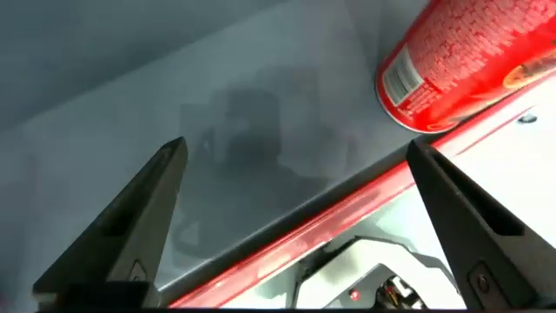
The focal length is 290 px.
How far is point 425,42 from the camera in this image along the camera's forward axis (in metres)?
0.148

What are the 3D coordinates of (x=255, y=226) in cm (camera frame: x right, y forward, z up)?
(-1.4, 17.7, -4.0)

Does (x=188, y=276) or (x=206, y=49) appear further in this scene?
(x=206, y=49)

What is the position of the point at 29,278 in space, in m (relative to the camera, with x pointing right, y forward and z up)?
(-0.146, 0.166, -0.068)

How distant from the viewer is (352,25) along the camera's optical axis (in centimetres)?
21.4

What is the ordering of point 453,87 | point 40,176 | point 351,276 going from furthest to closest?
point 351,276 → point 40,176 → point 453,87

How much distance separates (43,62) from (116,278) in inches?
8.24

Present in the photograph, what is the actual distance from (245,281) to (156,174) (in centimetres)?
11.7

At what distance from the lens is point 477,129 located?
0.206 metres

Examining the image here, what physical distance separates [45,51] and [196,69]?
0.364 feet

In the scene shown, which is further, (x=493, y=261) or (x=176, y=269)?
(x=176, y=269)

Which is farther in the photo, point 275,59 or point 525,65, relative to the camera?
point 275,59

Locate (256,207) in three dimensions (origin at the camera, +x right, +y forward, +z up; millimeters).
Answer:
(-13, 180, -28)

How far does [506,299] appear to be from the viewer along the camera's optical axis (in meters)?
0.071

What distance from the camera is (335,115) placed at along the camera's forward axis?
19.7cm

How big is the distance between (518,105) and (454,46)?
0.428 ft

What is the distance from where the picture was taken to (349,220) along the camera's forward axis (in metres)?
0.206

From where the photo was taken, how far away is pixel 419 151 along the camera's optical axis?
116mm

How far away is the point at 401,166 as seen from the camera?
19.1 cm

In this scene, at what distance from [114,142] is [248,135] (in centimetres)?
9.0

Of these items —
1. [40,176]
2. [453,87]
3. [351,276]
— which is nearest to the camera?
[453,87]

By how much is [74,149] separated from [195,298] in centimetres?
12.5

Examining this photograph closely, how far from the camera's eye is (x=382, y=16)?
0.217 meters
